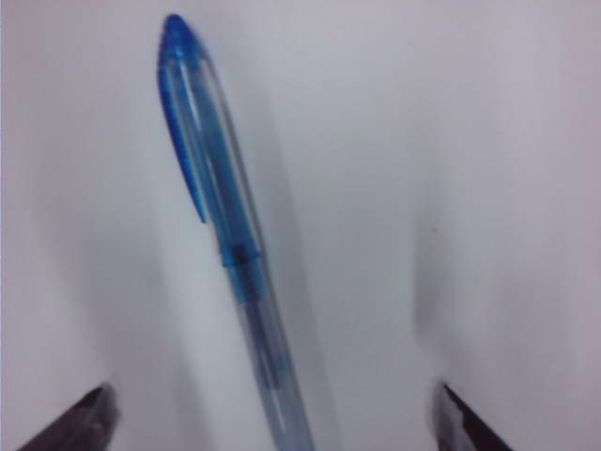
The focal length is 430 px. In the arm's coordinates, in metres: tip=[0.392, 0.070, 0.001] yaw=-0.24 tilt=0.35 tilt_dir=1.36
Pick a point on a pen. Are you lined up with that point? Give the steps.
Pen: pixel (221, 236)
Spot straight below the gripper: (281, 314)
Error right in the image ≈ -0.019 m
Error up in the image ≈ 0.025 m
Image right, in the arm's axes = (cos(yaw), sin(yaw)) = (cos(-0.24), sin(-0.24)) = (0.971, -0.238)
Image up, in the arm's axes = (-sin(yaw), cos(yaw)) = (0.238, 0.971)
Move = error right × image right + error up × image up = -0.019 × (0.971, -0.238) + 0.025 × (0.238, 0.971) = (-0.012, 0.029) m
New position = tip + move = (0.392, 0.070) + (-0.012, 0.029) = (0.380, 0.099) m
Length of the move = √((-0.012)² + 0.029²) = 0.031 m
Lined up (within 0.02 m)? 0.031 ≥ 0.02, so no
